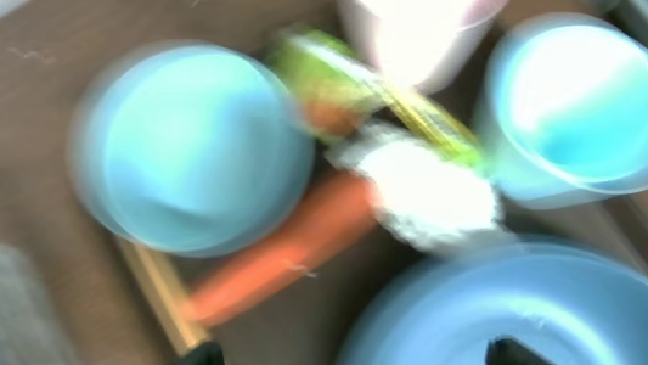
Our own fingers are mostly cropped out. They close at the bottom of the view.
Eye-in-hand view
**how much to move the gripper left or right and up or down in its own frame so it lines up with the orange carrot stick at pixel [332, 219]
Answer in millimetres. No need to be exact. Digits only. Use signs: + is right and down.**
-15, 32

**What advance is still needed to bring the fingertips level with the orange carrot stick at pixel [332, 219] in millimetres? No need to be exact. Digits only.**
142

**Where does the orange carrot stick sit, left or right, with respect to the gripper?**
left

